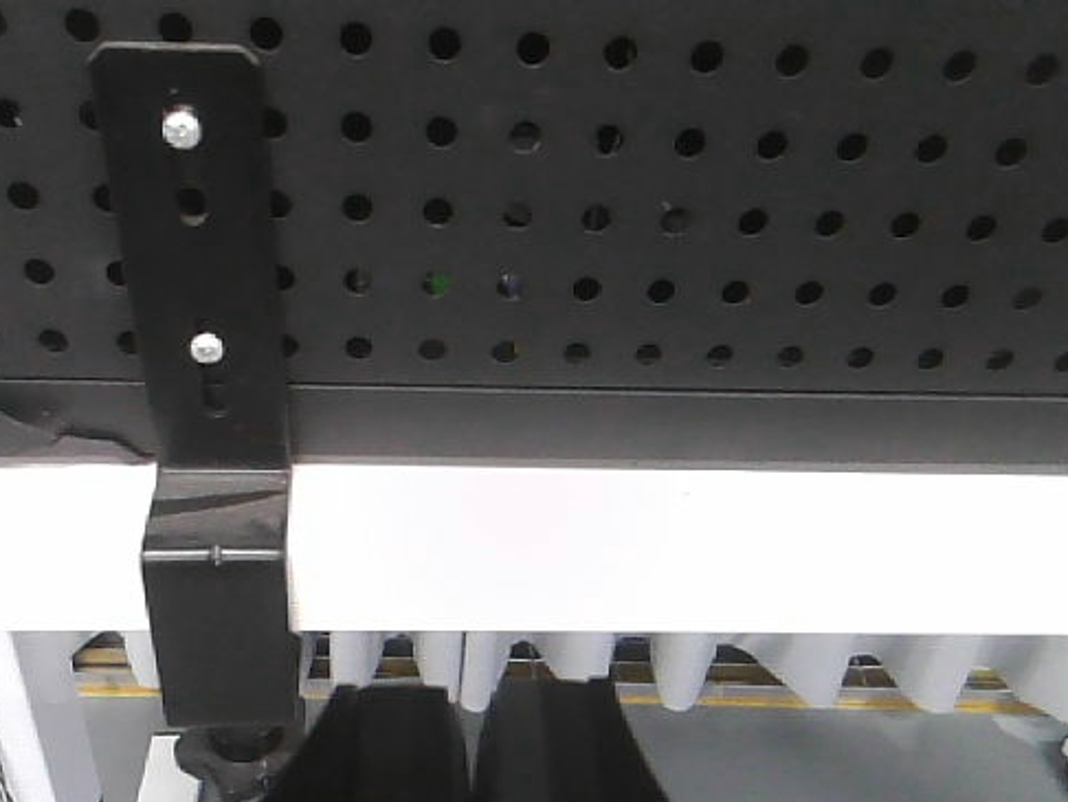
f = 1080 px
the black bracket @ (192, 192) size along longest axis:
14.9cm.
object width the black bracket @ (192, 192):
3.0cm.
